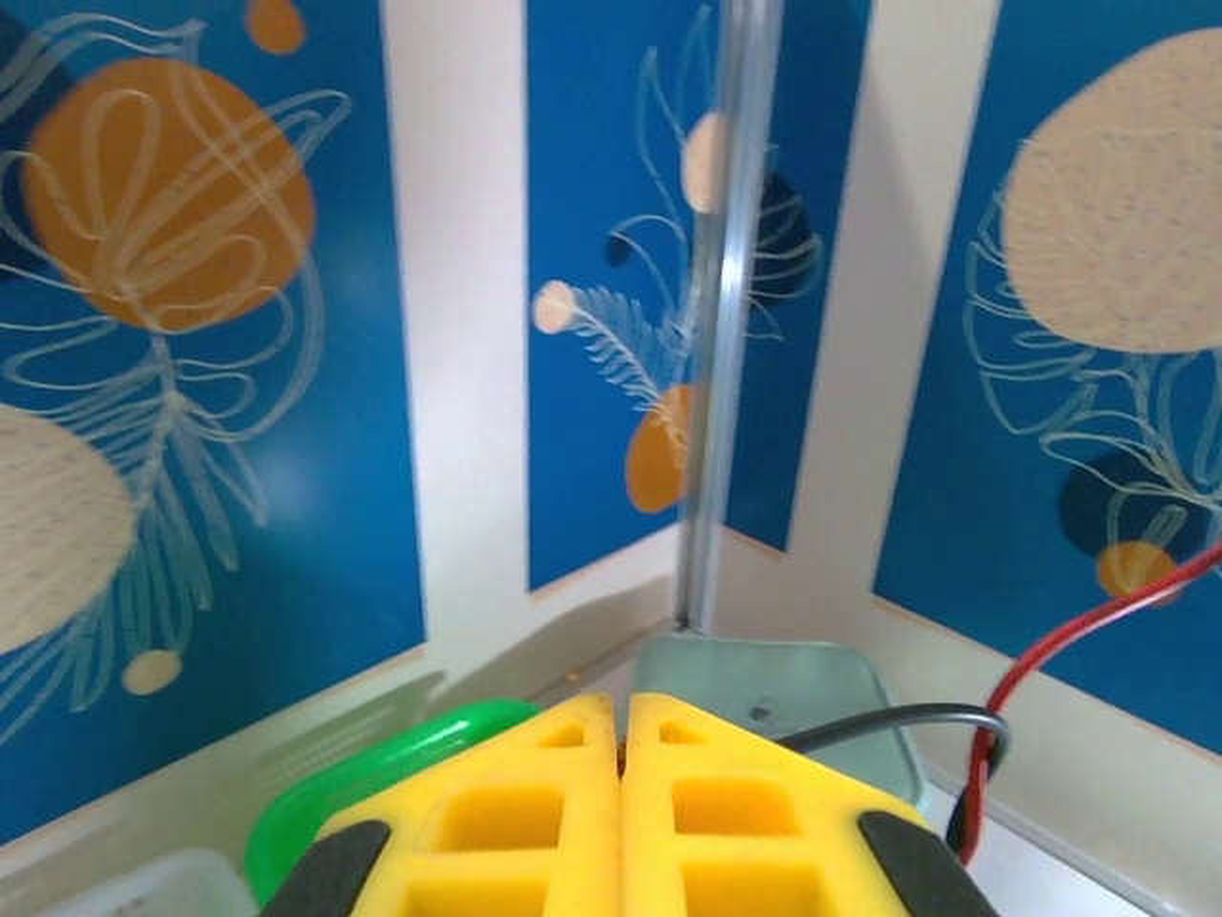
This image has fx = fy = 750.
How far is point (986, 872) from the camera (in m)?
0.666
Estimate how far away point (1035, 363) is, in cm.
66.6
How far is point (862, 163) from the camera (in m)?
0.730
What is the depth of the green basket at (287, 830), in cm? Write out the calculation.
Physical span: about 22.7 cm
Edges: (244, 869), (483, 701)
Apparent span = sqrt((483 - 244)^2 + (869 - 701)^2) = 292 px
Depth = focal length * physical span / apparent span = 750 * 22.7 / 292 = 58.3 cm
